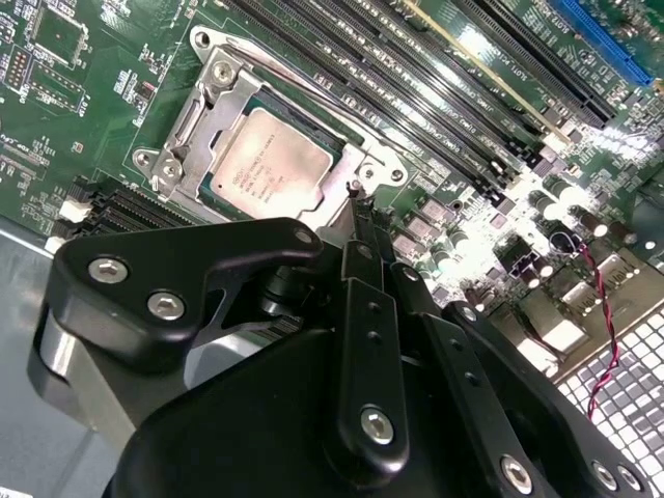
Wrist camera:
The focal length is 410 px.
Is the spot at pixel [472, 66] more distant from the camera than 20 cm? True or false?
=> false
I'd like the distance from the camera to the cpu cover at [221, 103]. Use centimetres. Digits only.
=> 15.7
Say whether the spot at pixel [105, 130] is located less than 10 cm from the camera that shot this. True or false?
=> false
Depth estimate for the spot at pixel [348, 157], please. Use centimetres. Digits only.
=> 16.8
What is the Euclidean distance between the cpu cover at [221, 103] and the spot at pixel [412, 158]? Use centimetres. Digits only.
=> 8.1
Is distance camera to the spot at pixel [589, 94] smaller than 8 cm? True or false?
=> false
